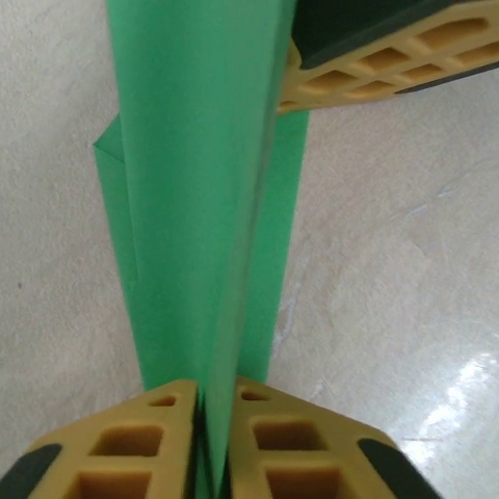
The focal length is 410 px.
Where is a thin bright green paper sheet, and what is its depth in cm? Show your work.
Pixel: (199, 205)
Opposite edges: (112, 237), (286, 252)
Size in pixels = sqrt((286 - 112)^2 + (252 - 237)^2) = 175 px
Real size ≈ 4.5 cm
Distance from the camera = focal length * real size / size in pixels = 410 * 4.5 / 175 = 10.5 cm
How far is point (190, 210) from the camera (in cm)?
10.3
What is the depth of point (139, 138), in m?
0.109
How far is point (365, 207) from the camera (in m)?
0.107
